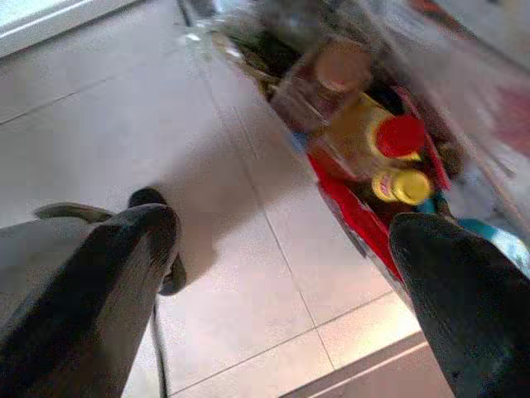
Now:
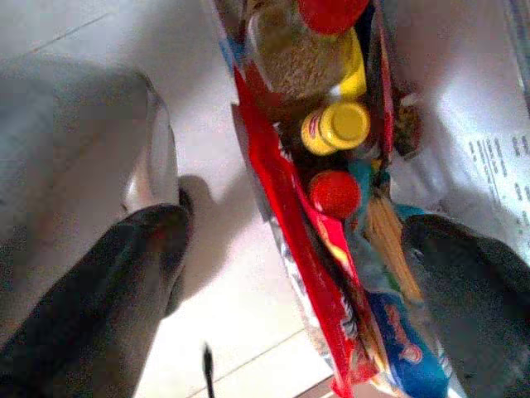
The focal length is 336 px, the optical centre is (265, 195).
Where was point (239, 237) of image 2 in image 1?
[221, 265]
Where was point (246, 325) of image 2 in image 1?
[223, 338]
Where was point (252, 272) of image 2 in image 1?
[231, 294]
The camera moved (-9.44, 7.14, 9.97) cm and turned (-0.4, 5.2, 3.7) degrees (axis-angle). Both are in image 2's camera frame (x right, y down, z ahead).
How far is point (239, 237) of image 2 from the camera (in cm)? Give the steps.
In image 1: (221, 265)
Lens distortion: small
With the camera's turn undone = (221, 265) rotated by (0.4, -5.2, -3.7) degrees = (194, 267)
Disparity in x = 194 - 239 = -45 px
Pixels from centre = 194 - 265 = -71 px
Depth = (focal length * move right - pixels from centre * move ahead) / disparity = (336 * (-9.44) - (-71) * 9.97) / (-45) = (-3171.84 - (-707.87)) / (-45) = -2463.97 / (-45) = 54.8 cm
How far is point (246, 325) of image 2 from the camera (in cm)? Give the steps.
In image 1: (223, 338)
Lens distortion: small
With the camera's turn undone = (223, 338) rotated by (0.4, -5.2, -3.7) degrees = (201, 341)
Disparity in x = 201 - 246 = -45 px
Pixels from centre = 201 - 265 = -64 px
Depth = (focal length * move right - pixels from centre * move ahead) / disparity = (336 * (-9.44) - (-64) * 9.97) / (-45) = (-3171.84 - (-638.08)) / (-45) = -2533.76 / (-45) = 56.3 cm
